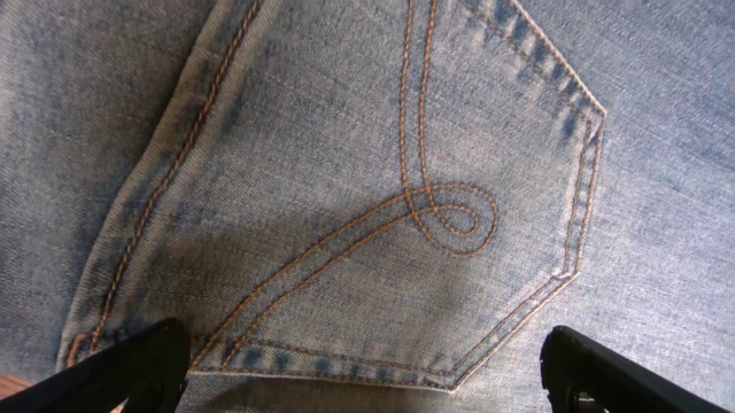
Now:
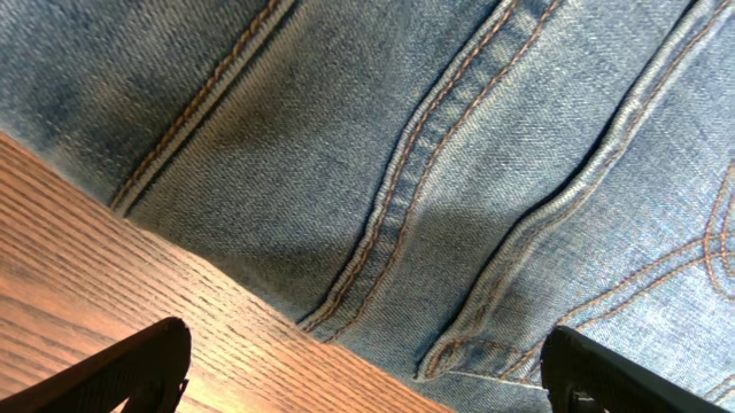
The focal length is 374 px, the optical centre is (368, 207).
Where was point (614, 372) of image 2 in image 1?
on the gripper
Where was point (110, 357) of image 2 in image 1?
on the gripper
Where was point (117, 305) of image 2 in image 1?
out of view
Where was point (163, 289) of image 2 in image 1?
out of view
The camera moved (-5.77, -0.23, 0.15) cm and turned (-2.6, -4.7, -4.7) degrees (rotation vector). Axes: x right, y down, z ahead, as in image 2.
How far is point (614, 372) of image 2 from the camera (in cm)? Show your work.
In image 1: it moves with the camera, so can't triangulate
Depth by eye ~ 7.0 cm
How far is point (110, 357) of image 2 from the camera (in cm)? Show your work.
In image 1: it moves with the camera, so can't triangulate
Depth by eye ~ 7.0 cm
